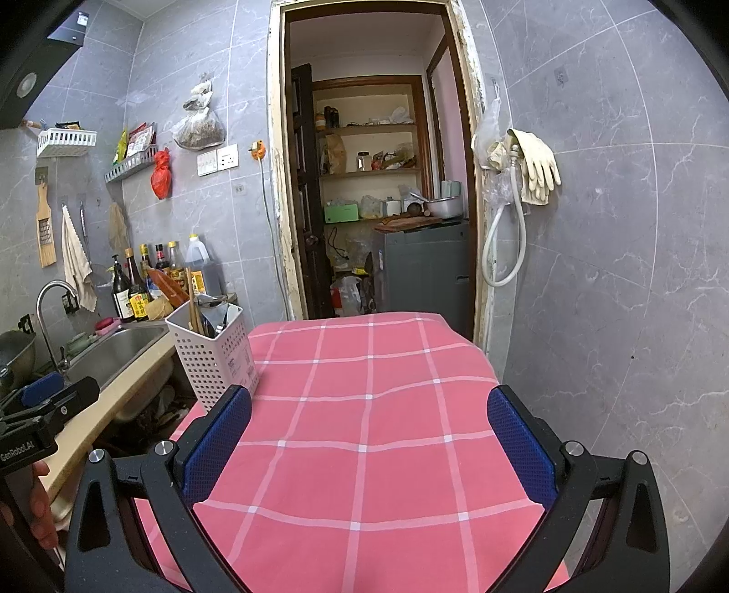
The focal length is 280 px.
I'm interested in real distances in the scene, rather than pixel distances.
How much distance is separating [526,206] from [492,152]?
20.6 centimetres

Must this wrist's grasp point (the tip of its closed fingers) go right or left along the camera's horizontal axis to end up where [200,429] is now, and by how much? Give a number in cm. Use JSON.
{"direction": "left", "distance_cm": 5.6}

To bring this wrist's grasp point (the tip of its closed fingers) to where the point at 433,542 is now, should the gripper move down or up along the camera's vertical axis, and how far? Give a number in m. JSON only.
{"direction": "down", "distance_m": 0.174}

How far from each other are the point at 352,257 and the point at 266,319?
4.414 ft

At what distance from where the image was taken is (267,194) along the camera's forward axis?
85.9 centimetres

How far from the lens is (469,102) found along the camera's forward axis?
30.47 inches

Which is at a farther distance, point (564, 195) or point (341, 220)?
point (341, 220)

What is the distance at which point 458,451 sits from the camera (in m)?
0.277

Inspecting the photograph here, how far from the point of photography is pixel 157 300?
773 millimetres

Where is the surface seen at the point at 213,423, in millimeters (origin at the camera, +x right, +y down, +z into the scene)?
(-52, 40, 80)

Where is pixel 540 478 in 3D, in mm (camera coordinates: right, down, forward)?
(53, 52, 61)

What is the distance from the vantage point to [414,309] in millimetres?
1420

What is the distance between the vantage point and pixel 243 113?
0.743 metres

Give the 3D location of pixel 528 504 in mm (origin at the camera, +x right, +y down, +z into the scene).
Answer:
(161, 195, 191)

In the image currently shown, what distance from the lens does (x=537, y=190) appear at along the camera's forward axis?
62.8 centimetres

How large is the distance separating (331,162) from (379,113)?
59.4cm

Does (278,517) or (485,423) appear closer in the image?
(278,517)

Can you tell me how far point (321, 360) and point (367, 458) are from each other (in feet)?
0.820

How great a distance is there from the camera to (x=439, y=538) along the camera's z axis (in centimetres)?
18.4

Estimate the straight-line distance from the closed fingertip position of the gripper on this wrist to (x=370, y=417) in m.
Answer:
0.252

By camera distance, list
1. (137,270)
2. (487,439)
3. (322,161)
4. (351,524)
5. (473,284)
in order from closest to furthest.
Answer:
(351,524), (487,439), (137,270), (473,284), (322,161)

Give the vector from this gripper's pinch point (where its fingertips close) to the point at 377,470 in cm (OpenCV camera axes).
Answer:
(1.1, 14.1, 14.1)

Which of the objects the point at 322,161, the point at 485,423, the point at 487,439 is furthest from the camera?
the point at 322,161

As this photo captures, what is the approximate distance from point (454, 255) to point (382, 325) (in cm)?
88.6

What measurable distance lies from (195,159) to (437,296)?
1.262 m

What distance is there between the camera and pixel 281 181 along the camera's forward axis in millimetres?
853

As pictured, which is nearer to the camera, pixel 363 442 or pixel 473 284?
pixel 363 442
